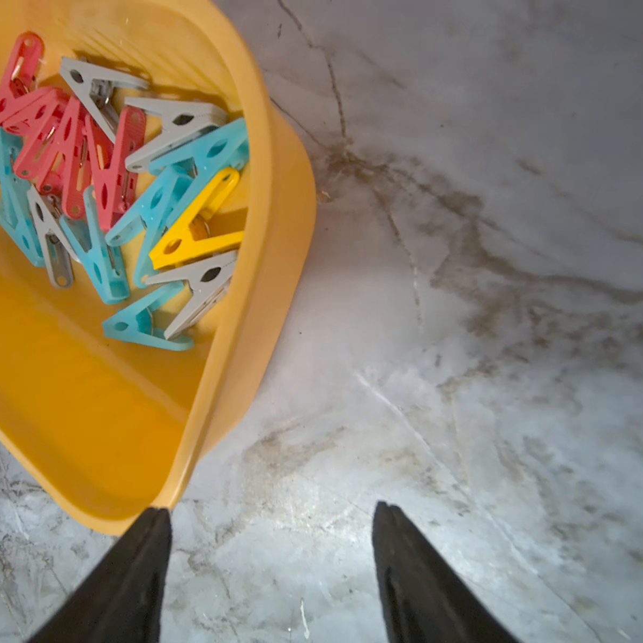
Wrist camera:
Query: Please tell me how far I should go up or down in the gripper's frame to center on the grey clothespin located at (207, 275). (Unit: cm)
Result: For the arm to point straight at the grey clothespin located at (207, 275), its up/down shift in the end effector's frame is 3.3 centimeters up.
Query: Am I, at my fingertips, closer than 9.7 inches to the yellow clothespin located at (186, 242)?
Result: Yes.
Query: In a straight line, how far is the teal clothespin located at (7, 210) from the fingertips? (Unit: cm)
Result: roughly 23.1 centimeters
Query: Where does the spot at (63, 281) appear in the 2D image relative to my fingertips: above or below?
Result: The spot at (63, 281) appears above the fingertips in the 2D image.
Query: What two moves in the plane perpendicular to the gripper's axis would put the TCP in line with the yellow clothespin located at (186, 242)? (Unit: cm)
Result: It's 4.0 centimeters to the left and 4.6 centimeters up.
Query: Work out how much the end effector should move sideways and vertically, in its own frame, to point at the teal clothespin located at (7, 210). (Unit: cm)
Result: In the gripper's frame, pointing the fingers straight at the teal clothespin located at (7, 210) calls for a shift of 16.2 centimeters to the left and 4.6 centimeters up.
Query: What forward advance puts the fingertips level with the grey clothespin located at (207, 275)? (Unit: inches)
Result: I'd say 3.5 inches.
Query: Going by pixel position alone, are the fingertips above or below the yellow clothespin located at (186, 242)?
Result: In the image, the fingertips are below the yellow clothespin located at (186, 242).
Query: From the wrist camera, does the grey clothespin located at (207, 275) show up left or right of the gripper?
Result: Left, as far as I can tell.
